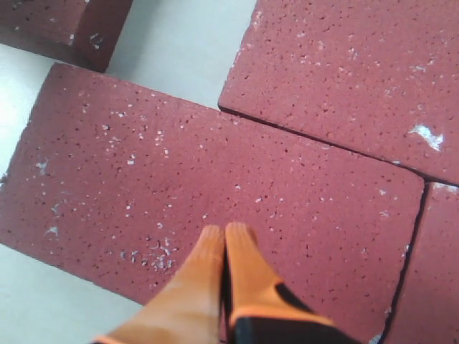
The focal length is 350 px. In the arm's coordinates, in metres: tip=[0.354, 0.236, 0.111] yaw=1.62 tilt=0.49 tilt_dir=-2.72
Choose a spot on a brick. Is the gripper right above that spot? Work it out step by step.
Brick: pixel (123, 168)
Where the gripper would land: (251, 229)
Error right in the image ≈ -0.076 m
Error up in the image ≈ 0.034 m
Image right, in the arm's axes = (cos(yaw), sin(yaw)) = (cos(1.62), sin(1.62)) = (-0.049, 0.999)
Image up, in the arm's axes = (-sin(yaw), cos(yaw)) = (-0.999, -0.049)
Move = error right × image right + error up × image up = -0.076 × (-0.049, 0.999) + 0.034 × (-0.999, -0.049) = (-0.030, -0.078) m
Goal = tip + move = (0.354, 0.236) + (-0.030, -0.078) = (0.324, 0.158) m
Length of the move = √((-0.030)² + (-0.078)²) = 0.084 m
Lined up (within 0.02 m)? 0.084 ≥ 0.02, so no
